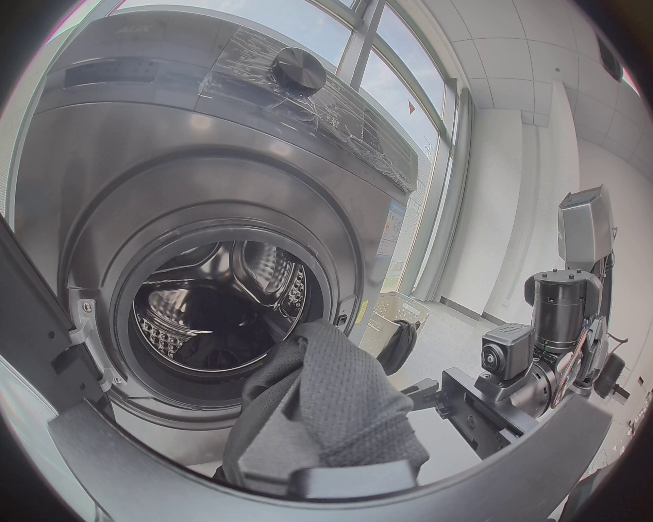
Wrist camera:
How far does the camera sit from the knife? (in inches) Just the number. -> not in frame
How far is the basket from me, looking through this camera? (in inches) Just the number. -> 39
